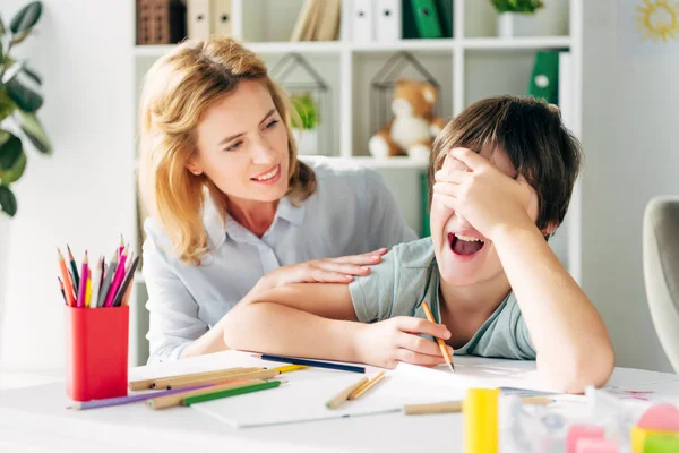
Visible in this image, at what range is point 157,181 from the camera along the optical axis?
69.2 inches

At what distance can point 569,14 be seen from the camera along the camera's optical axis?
2.93 metres

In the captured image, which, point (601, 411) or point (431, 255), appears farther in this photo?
point (431, 255)

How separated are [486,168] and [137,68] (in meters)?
2.29

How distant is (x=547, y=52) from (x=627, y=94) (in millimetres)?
475

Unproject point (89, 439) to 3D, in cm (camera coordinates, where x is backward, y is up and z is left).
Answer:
(-79, -21, 24)

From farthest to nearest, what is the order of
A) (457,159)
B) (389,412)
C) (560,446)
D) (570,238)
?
1. (570,238)
2. (457,159)
3. (389,412)
4. (560,446)

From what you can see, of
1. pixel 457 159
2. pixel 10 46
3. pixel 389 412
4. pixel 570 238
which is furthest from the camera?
pixel 10 46

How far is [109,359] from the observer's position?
2.93 feet

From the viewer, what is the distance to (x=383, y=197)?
6.40 ft

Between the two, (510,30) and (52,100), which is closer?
(510,30)

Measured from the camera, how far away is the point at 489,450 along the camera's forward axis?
64 centimetres

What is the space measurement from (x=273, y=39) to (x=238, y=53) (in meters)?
1.57

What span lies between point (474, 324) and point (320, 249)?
0.62 m

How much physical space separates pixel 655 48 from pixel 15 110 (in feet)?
8.44

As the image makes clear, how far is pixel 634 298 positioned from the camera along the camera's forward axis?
311 cm

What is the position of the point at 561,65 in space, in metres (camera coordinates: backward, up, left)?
(-2.76, 0.55, -0.75)

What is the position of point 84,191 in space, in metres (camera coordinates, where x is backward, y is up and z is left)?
(-3.43, 0.15, 1.07)

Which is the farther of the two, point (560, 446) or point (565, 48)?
point (565, 48)

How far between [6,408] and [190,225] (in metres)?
0.91

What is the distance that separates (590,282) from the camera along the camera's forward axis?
3.11 meters

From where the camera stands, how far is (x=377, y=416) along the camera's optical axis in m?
0.81

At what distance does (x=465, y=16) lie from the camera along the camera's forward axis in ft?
10.2
